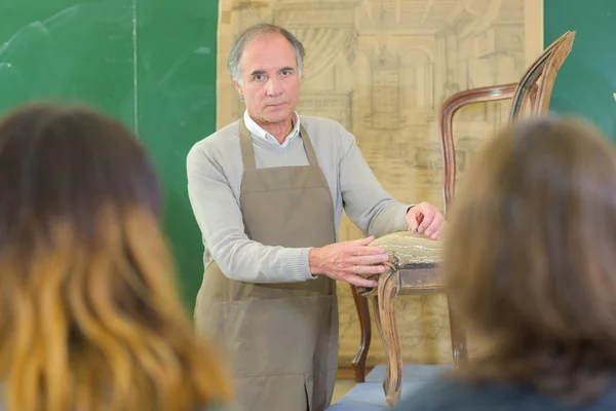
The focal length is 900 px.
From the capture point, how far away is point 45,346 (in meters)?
0.97

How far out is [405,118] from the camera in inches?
167

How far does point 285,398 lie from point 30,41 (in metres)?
2.55

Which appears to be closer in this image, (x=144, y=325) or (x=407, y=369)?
(x=144, y=325)

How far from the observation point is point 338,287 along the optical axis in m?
4.29

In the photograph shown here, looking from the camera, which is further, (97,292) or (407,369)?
(407,369)

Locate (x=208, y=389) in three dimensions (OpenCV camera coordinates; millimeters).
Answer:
(-111, 207, 1013)

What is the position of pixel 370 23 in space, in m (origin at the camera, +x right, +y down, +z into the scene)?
(0.29, -0.86, 4.27)

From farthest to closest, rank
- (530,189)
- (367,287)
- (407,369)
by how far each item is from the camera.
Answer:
(407,369), (367,287), (530,189)

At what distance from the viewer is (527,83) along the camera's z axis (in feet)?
10.2

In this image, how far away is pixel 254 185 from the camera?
2.86 metres

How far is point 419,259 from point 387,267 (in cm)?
9

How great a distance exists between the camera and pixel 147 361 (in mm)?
970

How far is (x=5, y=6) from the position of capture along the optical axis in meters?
4.47

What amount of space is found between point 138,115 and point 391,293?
224 cm

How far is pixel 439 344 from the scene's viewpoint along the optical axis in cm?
422

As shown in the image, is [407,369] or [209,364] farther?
[407,369]

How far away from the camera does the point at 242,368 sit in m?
2.83

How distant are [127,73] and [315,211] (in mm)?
1896

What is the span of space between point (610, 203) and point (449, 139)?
2.91 meters

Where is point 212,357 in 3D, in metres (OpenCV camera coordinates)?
(-0.11, 0.18, 1.05)

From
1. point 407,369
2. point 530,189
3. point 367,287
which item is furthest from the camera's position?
point 407,369

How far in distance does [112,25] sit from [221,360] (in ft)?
11.7
